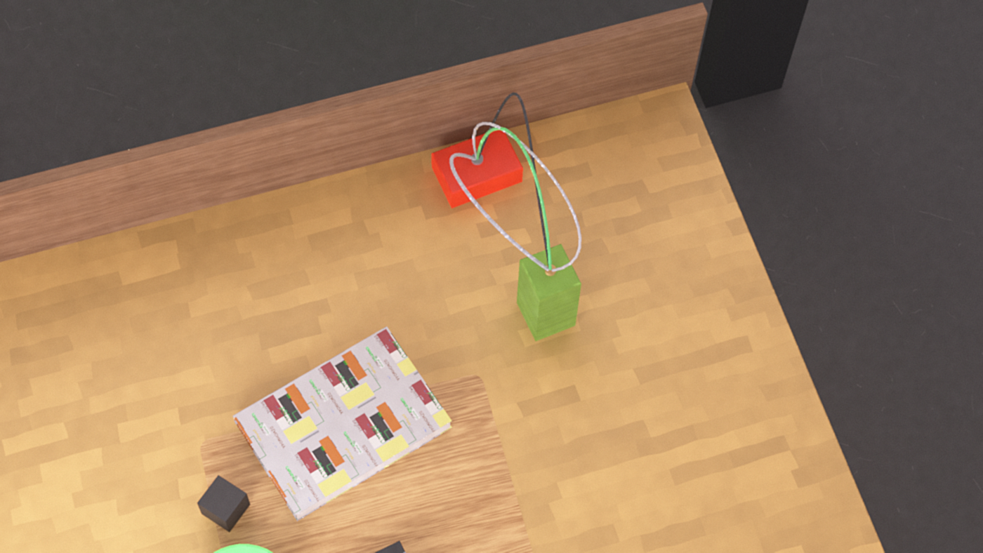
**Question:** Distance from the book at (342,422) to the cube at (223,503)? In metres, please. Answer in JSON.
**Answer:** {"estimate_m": 0.19}

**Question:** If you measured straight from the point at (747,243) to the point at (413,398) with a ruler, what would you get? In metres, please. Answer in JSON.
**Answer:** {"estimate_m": 0.53}

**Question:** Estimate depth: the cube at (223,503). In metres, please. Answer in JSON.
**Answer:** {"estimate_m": 2.30}

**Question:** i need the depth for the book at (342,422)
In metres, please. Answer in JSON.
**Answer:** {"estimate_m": 2.38}

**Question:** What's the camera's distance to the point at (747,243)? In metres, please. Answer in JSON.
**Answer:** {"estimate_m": 2.53}

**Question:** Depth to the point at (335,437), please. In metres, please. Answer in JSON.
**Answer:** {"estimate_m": 2.37}

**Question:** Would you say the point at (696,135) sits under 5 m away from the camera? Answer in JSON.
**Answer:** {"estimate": true}

